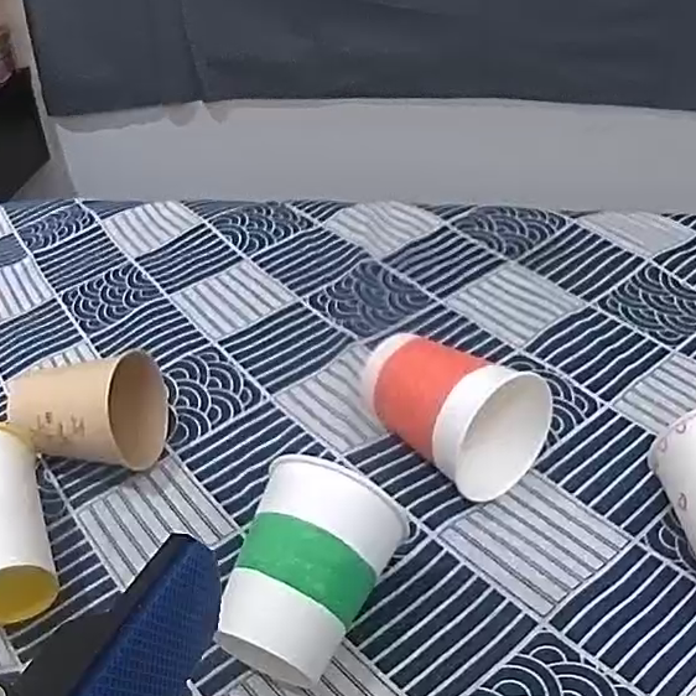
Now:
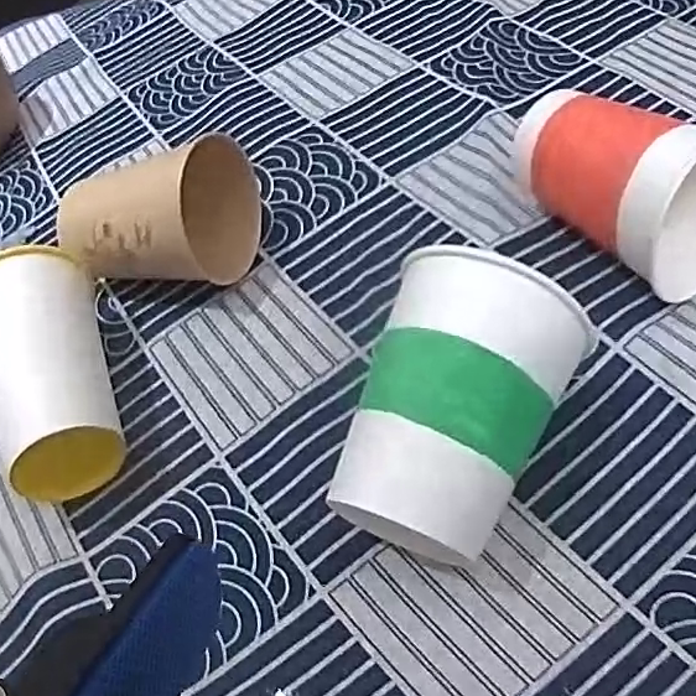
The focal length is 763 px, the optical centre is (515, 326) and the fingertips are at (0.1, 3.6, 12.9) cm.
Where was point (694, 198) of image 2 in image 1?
[495, 424]
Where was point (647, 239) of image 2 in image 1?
[452, 457]
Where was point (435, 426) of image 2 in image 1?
[291, 584]
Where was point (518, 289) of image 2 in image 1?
[352, 491]
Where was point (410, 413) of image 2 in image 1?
[273, 573]
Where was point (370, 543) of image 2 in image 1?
[242, 669]
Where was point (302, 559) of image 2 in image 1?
[191, 679]
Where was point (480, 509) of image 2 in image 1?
[323, 646]
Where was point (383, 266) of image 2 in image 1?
[260, 466]
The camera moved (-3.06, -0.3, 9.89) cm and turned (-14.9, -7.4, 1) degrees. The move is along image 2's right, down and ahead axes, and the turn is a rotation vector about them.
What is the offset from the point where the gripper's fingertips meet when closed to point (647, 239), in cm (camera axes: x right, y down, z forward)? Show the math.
Match in image 1: (452, 457)
Lens distortion: small
With the camera's turn undone = (452, 457) rotated by (14.9, 7.4, -1) degrees = (552, 257)
Shift in x = 552 - 647 = -95 px
Pixels from centre = 552 - 515 = 37 px
Depth = (focal length * move right - pixels from centre * move ahead) / shift = (763 * (-3.06) - 37 * 9.89) / (-95) = (-2334.78 - 365.93) / (-95) = -2700.71 / (-95) = 28.4 cm
Right of the camera = (x - centre x) * depth / focal length = (647 - 515) * 28.4 / 763 = 4.9 cm
Down from the camera = (y - centre y) * depth / focal length = (239 - 326) * 28.4 / 763 = -3.2 cm
From the fingertips = (right, down, depth) - fingertips = (4.9, -3.2, 28.4) - (0.1, 3.6, 12.9) = (4.8, -6.8, 15.5) cm
Between the fingers? no
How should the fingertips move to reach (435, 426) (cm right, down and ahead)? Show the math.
Match in image 1: (291, 584)
Lens distortion: too large to triangulate
Depth by eye: about 22.9 cm
Right of the camera = (x - centre x) * depth / focal length = (435 - 515) * 22.9 / 763 = -2.4 cm
Down from the camera = (y - centre y) * depth / focal length = (426 - 326) * 22.9 / 763 = 3.0 cm
From the fingertips = (right, down, depth) - fingertips = (-2.4, 3.0, 22.9) - (0.1, 3.6, 12.9) = (-2.5, -0.6, 10.0) cm
Between the fingers? no
